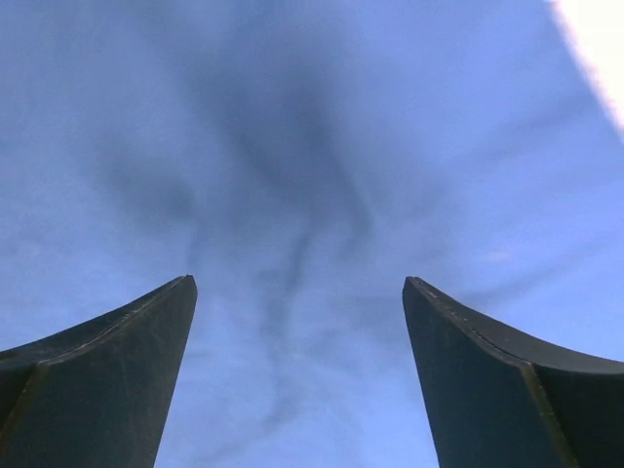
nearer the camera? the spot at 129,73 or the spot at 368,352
spot at 129,73

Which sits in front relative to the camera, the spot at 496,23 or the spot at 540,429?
spot at 540,429

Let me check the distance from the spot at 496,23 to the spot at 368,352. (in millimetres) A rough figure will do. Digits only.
166

